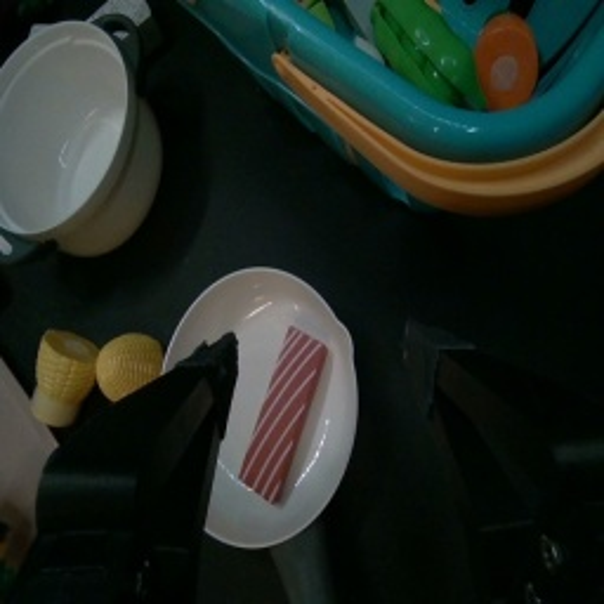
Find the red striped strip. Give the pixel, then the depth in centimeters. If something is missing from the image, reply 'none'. (289, 414), 19.4 cm
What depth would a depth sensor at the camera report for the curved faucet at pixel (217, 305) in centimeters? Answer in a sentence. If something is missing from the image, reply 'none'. none
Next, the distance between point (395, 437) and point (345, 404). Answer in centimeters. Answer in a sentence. It's about 2.9 cm.
